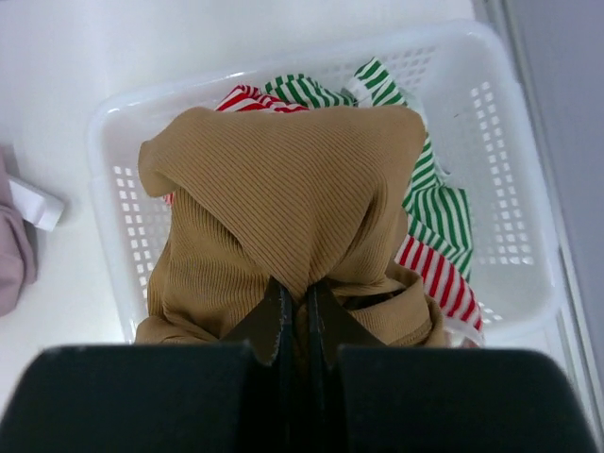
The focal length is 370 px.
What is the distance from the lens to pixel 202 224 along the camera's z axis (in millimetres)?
137

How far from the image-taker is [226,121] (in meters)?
0.14

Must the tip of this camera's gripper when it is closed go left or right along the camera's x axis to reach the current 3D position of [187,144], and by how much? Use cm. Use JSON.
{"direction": "left", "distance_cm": 4.2}

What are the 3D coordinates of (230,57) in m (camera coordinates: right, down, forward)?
(-0.082, -0.189, 0.401)

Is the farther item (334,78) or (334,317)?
(334,78)

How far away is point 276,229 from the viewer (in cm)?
12.1

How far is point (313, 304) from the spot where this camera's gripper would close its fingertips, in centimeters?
4.5

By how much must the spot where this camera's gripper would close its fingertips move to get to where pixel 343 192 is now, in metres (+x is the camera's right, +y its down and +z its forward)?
(0.015, -0.032, -0.023)

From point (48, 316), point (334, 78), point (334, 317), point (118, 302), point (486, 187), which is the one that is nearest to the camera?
point (334, 317)

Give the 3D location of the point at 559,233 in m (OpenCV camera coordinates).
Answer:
(0.303, 0.003, 0.438)

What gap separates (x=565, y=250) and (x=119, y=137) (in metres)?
0.49

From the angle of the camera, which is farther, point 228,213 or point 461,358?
point 228,213

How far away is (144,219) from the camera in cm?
32.1

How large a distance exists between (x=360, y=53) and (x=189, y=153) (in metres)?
0.22

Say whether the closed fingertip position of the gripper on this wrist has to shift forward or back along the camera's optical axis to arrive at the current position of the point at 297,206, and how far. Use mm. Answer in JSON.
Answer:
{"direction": "back", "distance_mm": 26}

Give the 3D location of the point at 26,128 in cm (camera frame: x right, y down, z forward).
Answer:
(-29.6, -10.8, 38.8)

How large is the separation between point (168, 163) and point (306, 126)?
5.2 cm

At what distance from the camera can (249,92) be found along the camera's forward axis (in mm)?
294

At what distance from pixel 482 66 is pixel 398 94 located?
0.268ft

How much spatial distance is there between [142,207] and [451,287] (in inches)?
10.41

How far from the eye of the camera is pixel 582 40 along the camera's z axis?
382 mm

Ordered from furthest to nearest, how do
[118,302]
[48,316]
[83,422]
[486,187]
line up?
[48,316], [486,187], [118,302], [83,422]

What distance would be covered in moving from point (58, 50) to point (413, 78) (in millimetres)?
373

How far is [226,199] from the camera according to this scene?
125mm

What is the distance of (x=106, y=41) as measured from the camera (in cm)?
39.5

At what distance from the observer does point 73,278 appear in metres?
0.39

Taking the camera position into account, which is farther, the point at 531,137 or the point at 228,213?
the point at 531,137
